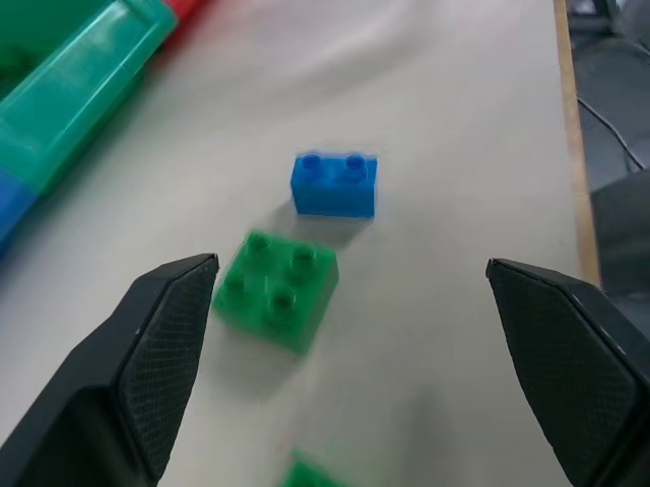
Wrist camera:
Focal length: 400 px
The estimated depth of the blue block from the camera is 15.0 centimetres.
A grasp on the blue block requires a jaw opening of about 3.2 centimetres.
